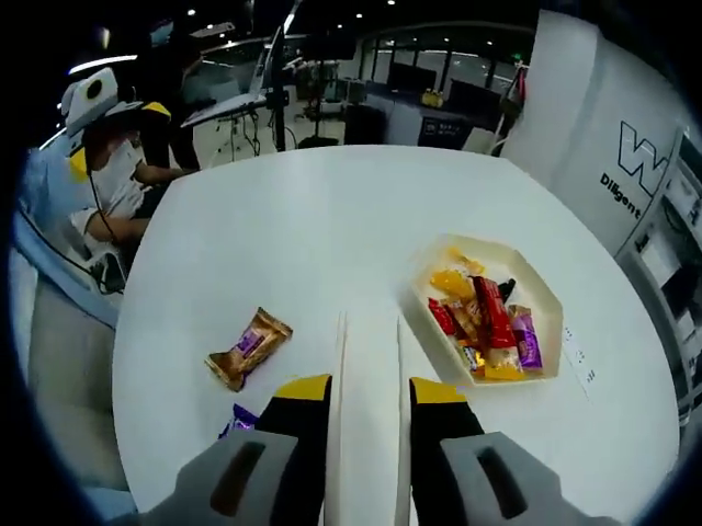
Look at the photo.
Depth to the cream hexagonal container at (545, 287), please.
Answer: 24.6 cm
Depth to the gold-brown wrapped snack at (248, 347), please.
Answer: 17.5 cm
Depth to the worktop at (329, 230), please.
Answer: 31.4 cm
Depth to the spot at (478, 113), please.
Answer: 197.7 cm
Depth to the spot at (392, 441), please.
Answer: 15.6 cm
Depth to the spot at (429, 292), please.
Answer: 25.2 cm
